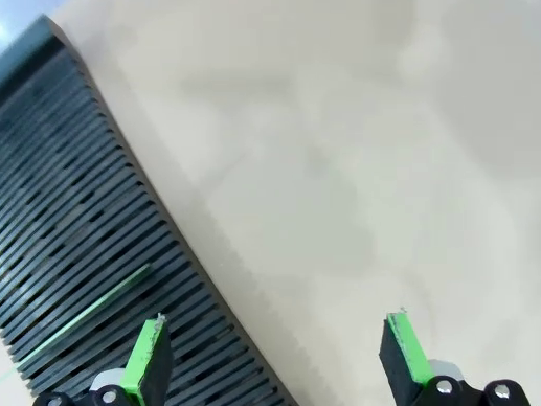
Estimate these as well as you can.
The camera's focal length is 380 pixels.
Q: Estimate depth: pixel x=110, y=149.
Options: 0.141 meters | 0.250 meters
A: 0.250 meters
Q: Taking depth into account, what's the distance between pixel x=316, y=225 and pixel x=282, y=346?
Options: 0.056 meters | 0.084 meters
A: 0.084 meters
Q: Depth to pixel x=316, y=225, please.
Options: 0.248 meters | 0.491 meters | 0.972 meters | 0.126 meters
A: 0.248 meters
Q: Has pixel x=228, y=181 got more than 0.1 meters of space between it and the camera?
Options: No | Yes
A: Yes
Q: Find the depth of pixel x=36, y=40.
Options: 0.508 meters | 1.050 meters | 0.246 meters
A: 0.246 meters
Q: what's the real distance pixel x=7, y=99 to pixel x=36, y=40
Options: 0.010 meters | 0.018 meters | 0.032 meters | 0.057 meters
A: 0.057 meters
